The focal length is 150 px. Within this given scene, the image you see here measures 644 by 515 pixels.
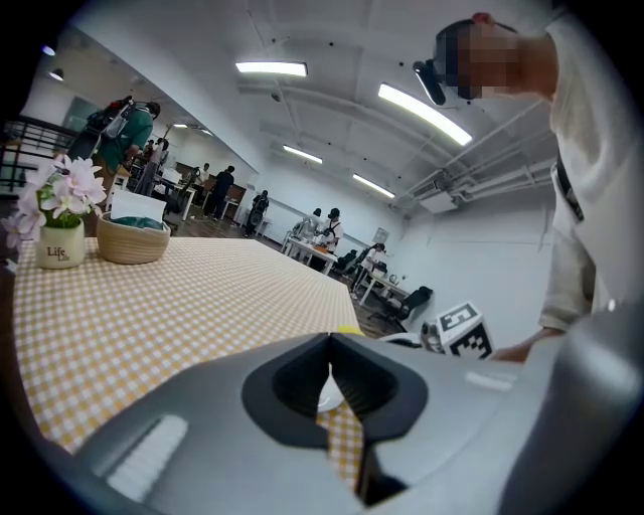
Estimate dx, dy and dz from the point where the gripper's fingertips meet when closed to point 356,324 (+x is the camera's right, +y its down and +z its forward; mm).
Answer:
(113, 208, 441)

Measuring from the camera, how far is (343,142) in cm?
339.8

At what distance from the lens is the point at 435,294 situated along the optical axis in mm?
2519

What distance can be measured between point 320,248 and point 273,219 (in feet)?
11.766

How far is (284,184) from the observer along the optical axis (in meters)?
5.157

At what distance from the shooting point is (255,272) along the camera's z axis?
0.590 metres

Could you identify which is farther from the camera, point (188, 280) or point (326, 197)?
point (326, 197)

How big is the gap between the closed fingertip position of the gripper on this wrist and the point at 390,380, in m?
0.057

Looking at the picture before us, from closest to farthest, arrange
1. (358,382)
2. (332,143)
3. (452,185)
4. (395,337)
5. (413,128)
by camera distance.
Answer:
(358,382)
(395,337)
(413,128)
(452,185)
(332,143)

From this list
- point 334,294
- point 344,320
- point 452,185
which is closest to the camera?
point 344,320

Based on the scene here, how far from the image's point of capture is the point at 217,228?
11.868 feet

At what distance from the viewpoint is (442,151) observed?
2.059m

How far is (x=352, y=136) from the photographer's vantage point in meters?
3.045

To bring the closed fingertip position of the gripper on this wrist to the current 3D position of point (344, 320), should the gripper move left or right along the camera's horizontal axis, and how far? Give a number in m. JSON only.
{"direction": "right", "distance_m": 0.065}

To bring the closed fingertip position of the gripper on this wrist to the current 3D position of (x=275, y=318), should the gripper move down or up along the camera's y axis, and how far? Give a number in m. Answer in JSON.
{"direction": "down", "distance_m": 0.107}

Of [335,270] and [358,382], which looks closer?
[358,382]

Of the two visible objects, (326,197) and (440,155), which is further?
(326,197)

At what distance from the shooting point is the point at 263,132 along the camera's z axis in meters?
3.782

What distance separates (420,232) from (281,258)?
4.463 meters

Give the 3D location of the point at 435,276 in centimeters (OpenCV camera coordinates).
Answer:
(228.9, 40.1, 275.1)

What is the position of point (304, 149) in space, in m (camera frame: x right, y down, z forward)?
(-0.685, -3.539, 4.348)

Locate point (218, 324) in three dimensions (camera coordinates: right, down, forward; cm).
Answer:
(-21.3, 13.5, 25.3)

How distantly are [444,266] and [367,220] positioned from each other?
306.3 cm

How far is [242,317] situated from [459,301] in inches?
113.75

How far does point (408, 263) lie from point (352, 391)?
463.0 centimetres

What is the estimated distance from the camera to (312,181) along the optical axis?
16.764ft

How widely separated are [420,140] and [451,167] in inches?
33.65
